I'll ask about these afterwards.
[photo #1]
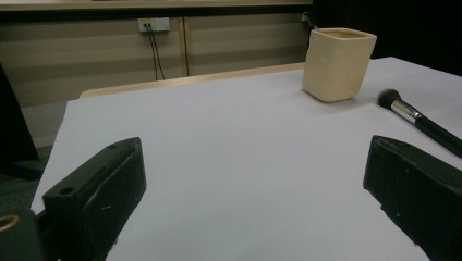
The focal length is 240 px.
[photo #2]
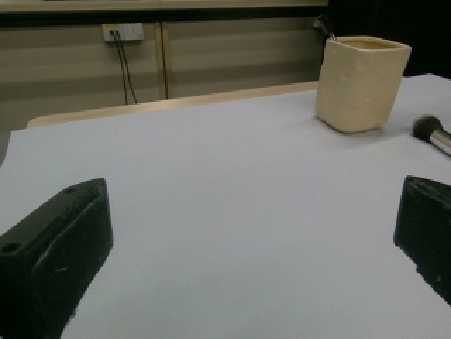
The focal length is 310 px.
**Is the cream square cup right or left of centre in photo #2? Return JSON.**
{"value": "right"}

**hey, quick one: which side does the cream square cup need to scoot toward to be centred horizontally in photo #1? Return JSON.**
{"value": "left"}

